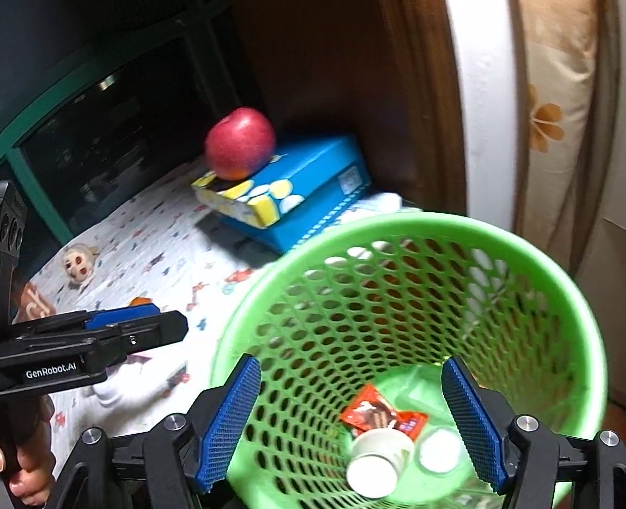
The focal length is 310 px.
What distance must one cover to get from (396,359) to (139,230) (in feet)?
2.095

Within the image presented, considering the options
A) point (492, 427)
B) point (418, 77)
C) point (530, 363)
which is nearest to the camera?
point (492, 427)

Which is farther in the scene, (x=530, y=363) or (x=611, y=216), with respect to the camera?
(x=611, y=216)

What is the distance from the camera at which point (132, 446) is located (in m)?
0.065

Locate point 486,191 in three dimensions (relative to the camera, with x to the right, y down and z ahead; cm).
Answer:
(30.4, -11.9, 48.5)

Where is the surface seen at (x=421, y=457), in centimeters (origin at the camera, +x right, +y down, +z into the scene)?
(12.8, 24.9, 30.7)

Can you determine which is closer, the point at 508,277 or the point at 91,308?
the point at 508,277

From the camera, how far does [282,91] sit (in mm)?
434

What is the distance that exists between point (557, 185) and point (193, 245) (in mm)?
678

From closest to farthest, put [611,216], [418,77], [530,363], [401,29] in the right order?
[530,363] < [401,29] < [418,77] < [611,216]

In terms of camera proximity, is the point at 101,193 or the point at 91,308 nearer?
the point at 91,308

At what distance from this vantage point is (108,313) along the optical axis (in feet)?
0.624

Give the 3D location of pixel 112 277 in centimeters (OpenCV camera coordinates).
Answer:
(-41.9, 3.7, 54.9)

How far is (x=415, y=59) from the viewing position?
25.2 cm

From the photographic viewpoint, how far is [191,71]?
780 millimetres

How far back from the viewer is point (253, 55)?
42.8 cm

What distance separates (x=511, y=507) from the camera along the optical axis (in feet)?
0.123

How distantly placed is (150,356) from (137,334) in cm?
23.4

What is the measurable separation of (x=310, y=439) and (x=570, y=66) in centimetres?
63.6

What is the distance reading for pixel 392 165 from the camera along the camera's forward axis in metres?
0.358

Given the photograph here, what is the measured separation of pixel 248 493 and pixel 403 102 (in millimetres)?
354

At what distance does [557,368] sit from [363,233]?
0.202 metres

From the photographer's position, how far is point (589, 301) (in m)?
0.424
